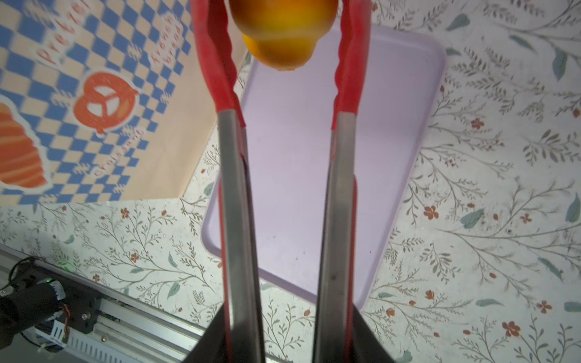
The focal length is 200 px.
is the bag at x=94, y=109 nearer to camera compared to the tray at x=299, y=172 Yes.
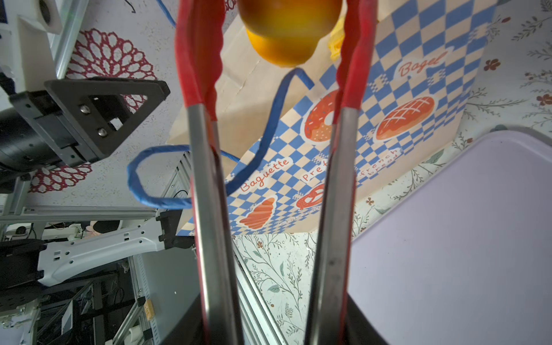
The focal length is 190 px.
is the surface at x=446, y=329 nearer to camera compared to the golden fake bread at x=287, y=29 No.
